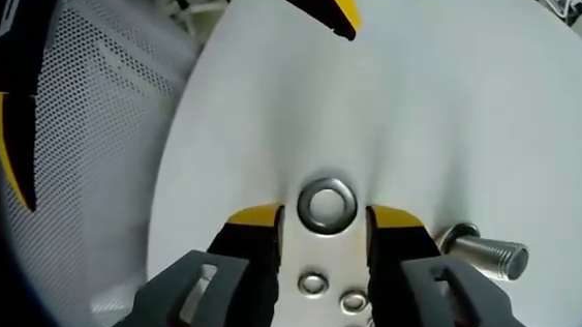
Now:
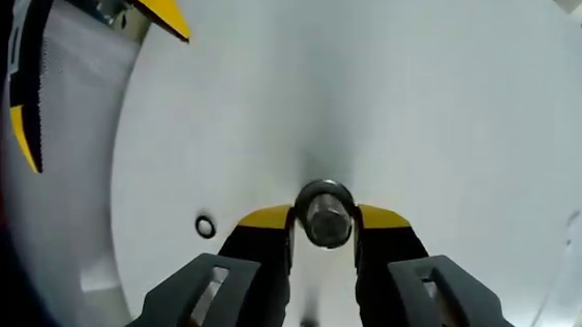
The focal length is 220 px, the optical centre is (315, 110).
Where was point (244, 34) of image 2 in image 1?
[360, 58]
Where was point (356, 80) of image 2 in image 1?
[475, 124]
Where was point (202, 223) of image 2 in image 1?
[308, 283]
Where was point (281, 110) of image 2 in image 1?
[415, 152]
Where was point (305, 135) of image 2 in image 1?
[438, 179]
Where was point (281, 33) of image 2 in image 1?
[403, 64]
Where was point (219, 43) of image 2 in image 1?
[329, 63]
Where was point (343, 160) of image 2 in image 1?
[467, 204]
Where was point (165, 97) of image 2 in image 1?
[251, 121]
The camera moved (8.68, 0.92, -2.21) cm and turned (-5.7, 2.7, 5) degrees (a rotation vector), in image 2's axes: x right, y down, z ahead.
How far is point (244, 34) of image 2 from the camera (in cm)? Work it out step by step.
In image 1: (360, 58)
Lens distortion: too large to triangulate
Depth ≈ 18.1 cm
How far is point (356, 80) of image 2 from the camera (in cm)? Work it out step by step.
In image 1: (475, 124)
Lens distortion: too large to triangulate
Depth ≈ 16.6 cm
